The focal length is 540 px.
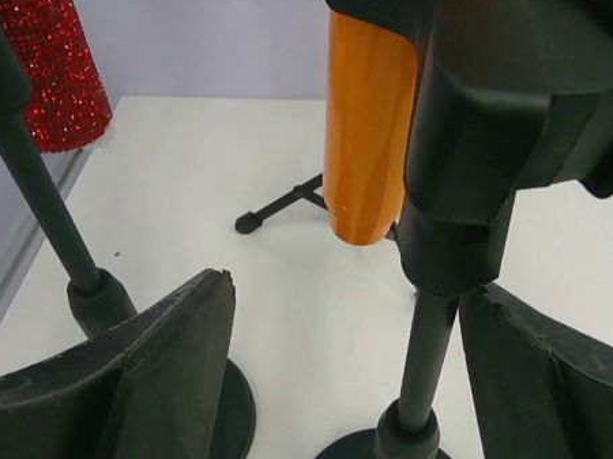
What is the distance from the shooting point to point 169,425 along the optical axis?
100 mm

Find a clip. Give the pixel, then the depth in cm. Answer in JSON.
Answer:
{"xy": [521, 70], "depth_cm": 5.9}

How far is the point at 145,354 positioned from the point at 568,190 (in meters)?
0.478

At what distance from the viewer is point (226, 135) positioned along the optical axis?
0.554 meters

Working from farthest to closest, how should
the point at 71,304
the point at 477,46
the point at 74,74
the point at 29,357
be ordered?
the point at 29,357 → the point at 71,304 → the point at 74,74 → the point at 477,46

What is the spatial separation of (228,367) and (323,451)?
0.088m

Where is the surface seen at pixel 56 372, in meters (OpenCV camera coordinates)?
(-0.037, 0.021, 0.084)

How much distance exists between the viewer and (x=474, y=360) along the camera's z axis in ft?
0.430

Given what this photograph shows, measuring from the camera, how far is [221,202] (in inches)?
19.23

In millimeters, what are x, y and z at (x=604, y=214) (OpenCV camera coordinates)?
(267, -13, 456)

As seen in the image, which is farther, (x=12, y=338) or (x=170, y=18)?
(x=170, y=18)

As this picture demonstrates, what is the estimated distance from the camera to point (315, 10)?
518 millimetres

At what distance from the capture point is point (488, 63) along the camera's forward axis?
0.196ft

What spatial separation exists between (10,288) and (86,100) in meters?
0.295

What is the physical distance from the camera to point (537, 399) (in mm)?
86

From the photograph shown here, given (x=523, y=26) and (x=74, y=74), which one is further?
(x=74, y=74)

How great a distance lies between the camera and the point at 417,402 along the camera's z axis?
170mm

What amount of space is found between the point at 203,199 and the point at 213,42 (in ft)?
0.573

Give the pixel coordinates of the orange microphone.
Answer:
(367, 124)
